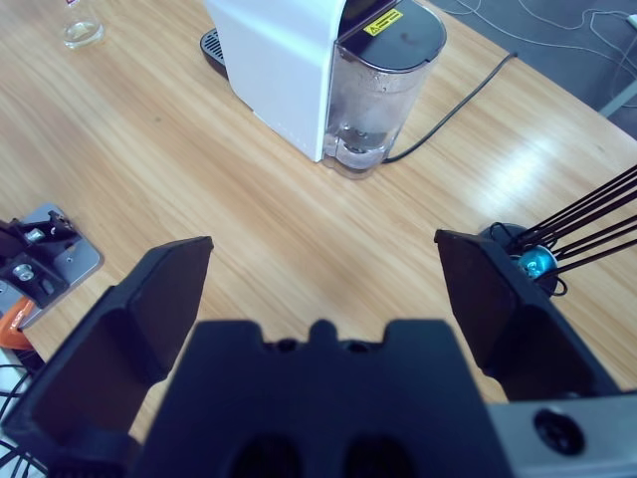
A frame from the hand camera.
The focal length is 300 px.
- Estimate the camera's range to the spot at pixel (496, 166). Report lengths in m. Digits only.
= 0.431
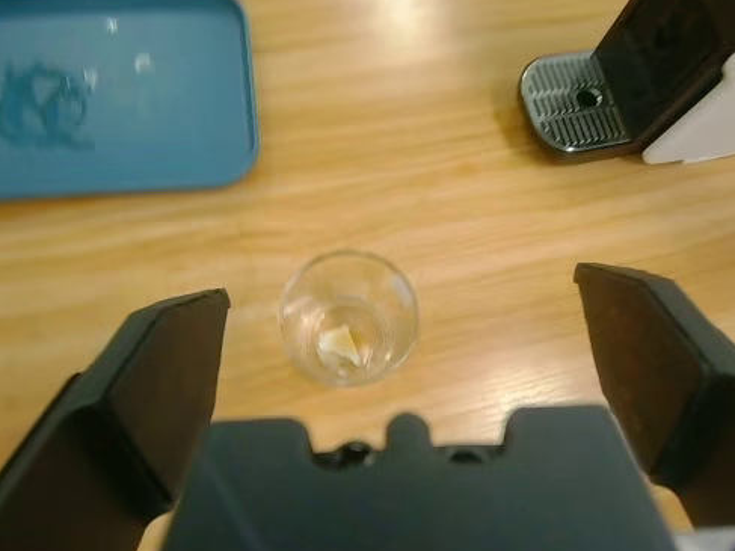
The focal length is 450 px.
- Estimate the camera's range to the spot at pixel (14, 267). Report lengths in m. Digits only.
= 0.303
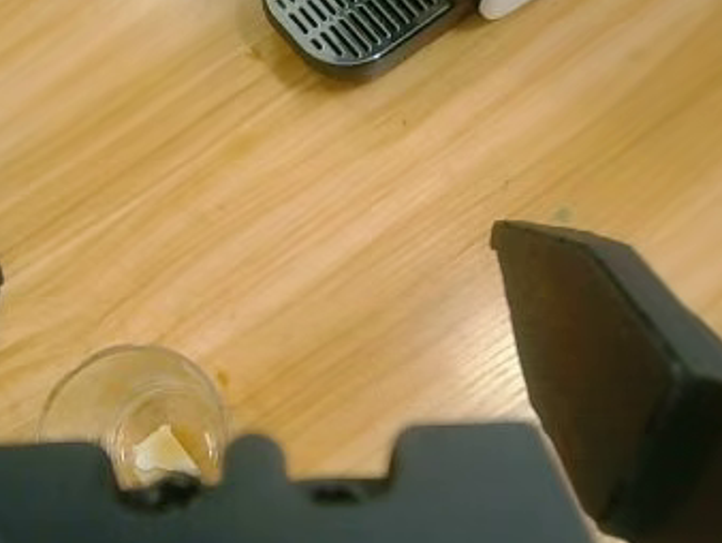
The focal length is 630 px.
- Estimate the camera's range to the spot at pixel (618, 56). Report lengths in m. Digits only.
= 0.375
